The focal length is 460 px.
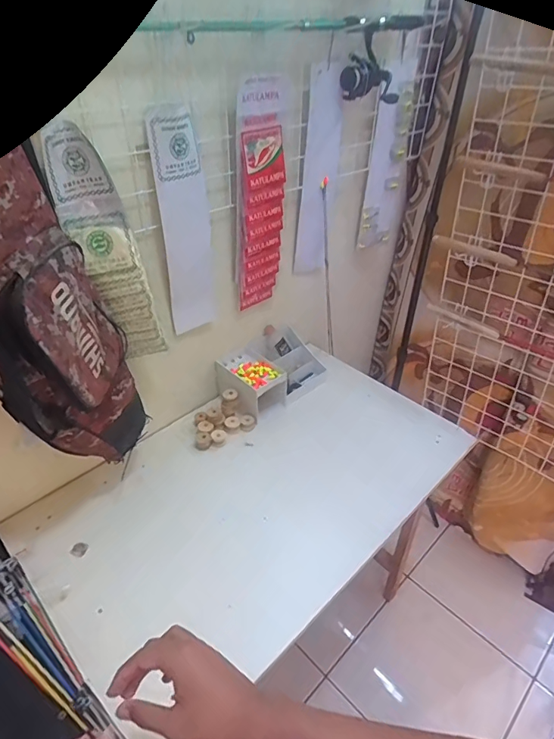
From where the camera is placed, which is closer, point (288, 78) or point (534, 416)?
point (288, 78)

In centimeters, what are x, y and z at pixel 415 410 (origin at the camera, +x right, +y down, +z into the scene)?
(30.7, 9.2, 101.5)

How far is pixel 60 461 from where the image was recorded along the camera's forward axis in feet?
2.828

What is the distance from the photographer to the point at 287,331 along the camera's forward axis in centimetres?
110.3

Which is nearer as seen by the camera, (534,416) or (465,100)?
(465,100)

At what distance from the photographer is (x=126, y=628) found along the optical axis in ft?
2.222

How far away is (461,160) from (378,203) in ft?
0.706

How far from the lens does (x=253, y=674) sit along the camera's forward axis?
669 mm

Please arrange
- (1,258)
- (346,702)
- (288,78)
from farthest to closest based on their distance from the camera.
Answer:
(346,702), (288,78), (1,258)

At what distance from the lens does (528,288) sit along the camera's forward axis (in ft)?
3.430

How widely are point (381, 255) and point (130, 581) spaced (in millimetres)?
978

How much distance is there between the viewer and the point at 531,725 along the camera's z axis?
1229 millimetres

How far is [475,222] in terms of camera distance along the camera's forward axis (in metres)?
1.034

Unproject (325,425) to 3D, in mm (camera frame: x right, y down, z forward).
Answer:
(106, 123, 997)

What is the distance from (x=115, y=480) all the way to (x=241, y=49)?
2.552 feet

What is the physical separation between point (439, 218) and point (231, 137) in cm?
53.9

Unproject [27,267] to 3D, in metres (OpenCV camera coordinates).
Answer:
(-0.289, -0.118, 0.530)

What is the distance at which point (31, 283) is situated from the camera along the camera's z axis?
0.530 m

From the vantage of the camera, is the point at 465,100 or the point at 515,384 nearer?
the point at 465,100

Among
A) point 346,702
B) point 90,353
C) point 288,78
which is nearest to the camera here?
point 90,353

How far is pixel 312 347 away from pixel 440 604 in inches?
34.74

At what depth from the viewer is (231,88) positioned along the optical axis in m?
0.744

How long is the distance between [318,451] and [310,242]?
1.537 feet
